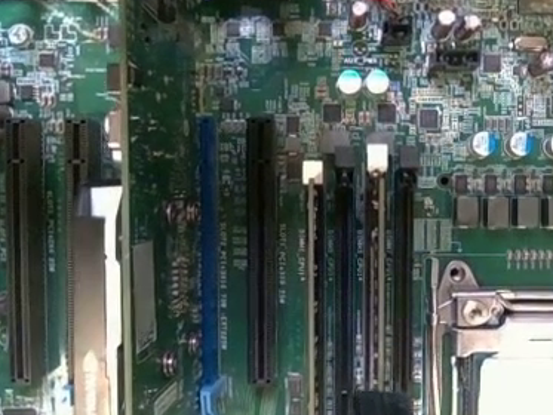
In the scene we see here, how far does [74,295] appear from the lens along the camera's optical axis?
13.9 centimetres

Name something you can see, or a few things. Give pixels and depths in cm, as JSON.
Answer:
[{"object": "bare processor socket", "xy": [540, 378], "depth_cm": 18.9}]

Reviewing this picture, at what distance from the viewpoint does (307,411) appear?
0.663 ft

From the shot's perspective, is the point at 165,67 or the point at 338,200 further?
the point at 338,200

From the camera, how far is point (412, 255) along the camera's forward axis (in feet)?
0.65

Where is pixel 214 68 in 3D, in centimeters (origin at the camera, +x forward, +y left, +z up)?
(20.7, 2.1, 4.8)

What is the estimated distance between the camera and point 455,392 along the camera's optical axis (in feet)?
0.63

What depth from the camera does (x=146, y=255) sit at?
14.7 centimetres

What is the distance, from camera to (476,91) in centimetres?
19.7

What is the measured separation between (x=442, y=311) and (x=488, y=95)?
7.7cm

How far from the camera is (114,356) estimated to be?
13.8 centimetres

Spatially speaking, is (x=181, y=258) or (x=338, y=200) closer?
(x=181, y=258)

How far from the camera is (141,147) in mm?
144

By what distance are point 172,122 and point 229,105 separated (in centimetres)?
4.2

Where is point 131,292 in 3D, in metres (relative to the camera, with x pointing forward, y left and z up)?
(0.138, 0.033, -0.020)

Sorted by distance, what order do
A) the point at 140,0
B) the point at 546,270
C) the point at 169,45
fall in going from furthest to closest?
the point at 546,270
the point at 169,45
the point at 140,0

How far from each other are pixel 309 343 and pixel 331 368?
0.01 metres

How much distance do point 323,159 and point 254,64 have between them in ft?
0.14
